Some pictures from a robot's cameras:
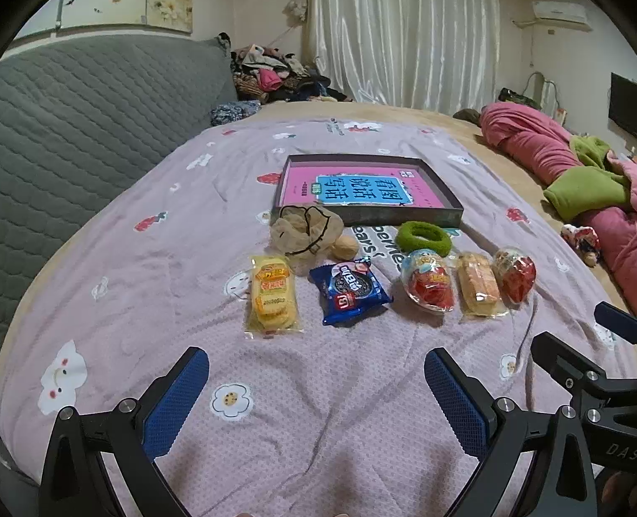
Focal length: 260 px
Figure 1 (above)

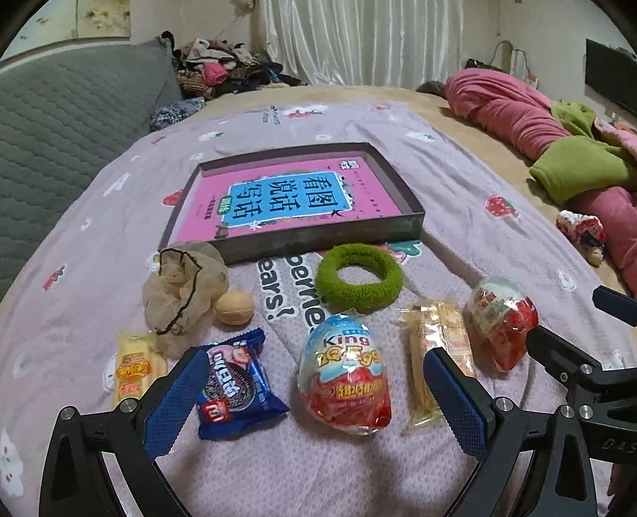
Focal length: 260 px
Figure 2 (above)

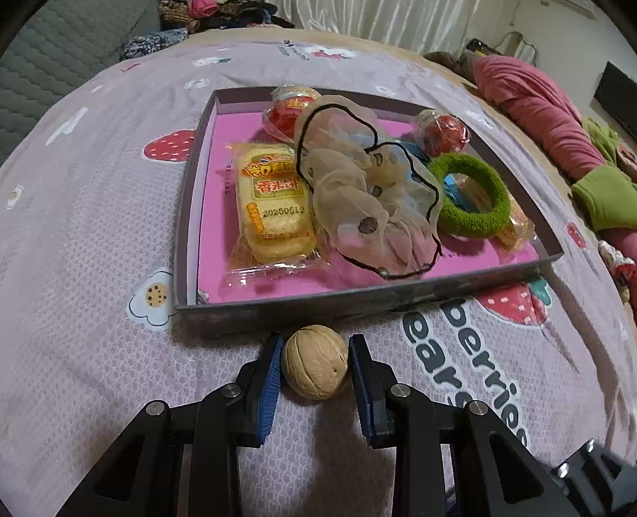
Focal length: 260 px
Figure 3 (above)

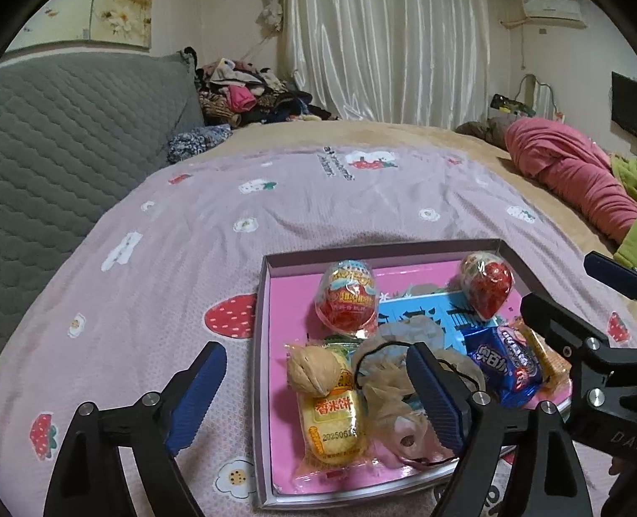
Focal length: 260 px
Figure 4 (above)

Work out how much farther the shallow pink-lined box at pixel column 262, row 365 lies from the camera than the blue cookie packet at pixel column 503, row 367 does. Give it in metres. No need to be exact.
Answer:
0.05 m
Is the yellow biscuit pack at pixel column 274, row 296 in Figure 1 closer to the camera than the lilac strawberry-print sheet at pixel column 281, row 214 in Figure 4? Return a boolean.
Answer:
true
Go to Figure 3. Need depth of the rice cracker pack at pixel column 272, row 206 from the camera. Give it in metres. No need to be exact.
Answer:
0.13 m
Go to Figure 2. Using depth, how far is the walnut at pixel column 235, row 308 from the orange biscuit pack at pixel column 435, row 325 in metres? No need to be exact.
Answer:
0.16 m
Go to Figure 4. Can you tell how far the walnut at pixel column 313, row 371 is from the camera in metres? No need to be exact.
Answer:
0.14 m
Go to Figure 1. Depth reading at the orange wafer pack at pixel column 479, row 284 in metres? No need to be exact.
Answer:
0.24 m
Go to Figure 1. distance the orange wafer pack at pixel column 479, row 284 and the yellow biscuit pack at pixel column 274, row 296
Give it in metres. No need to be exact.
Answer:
0.22 m
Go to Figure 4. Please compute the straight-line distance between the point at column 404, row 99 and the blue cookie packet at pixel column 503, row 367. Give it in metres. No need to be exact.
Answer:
2.66 m
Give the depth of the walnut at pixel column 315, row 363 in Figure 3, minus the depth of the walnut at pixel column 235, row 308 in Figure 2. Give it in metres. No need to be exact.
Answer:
-0.10 m
